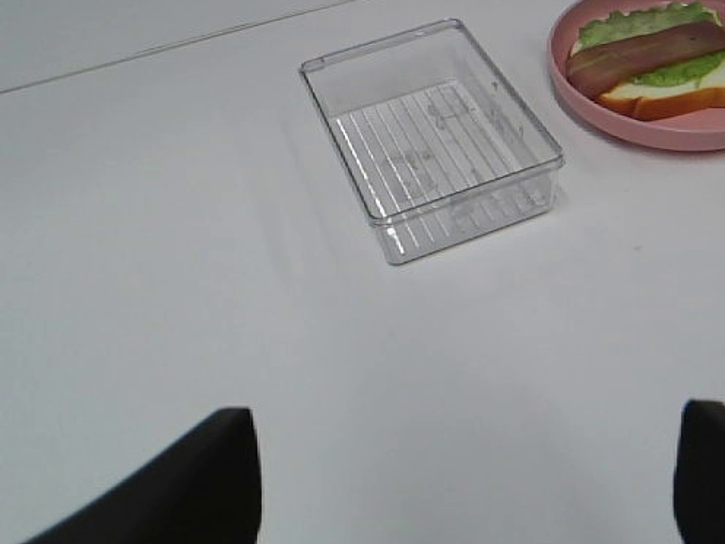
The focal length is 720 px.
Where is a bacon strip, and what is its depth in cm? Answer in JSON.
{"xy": [600, 69], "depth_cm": 54.9}
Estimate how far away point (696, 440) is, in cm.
11.1
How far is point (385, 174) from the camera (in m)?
0.534
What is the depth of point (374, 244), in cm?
48.9
